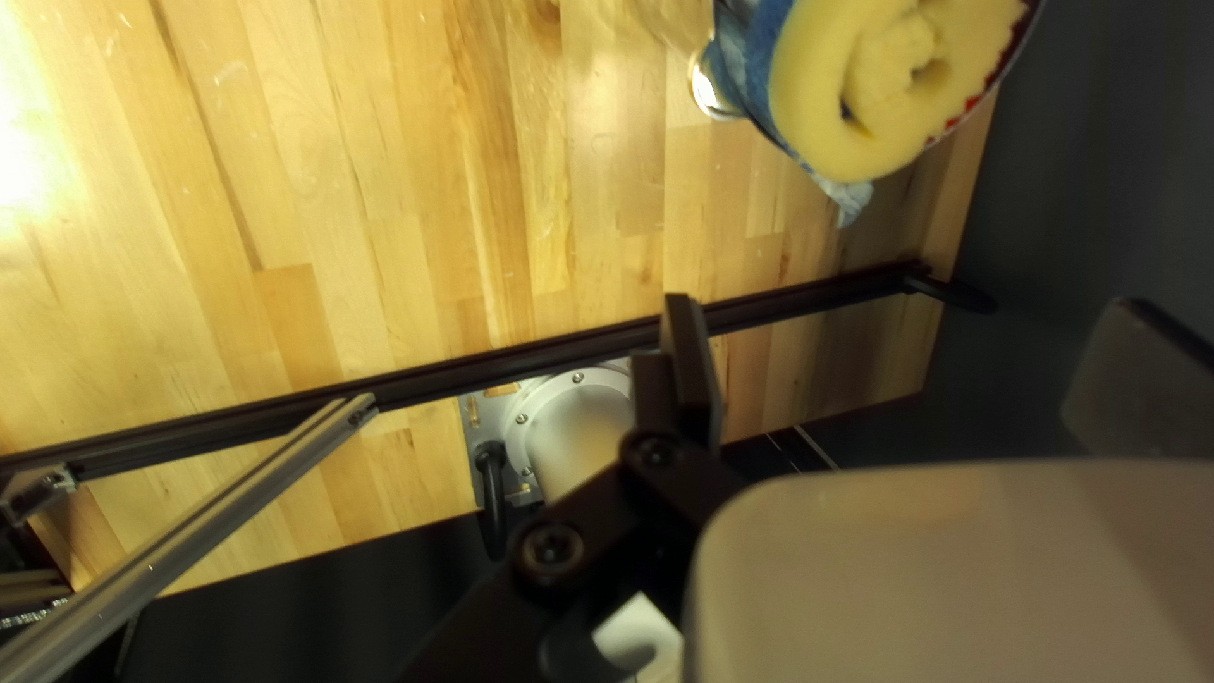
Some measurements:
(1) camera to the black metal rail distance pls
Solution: 43.3 centimetres
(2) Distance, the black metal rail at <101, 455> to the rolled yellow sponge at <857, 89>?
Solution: 48.7 centimetres
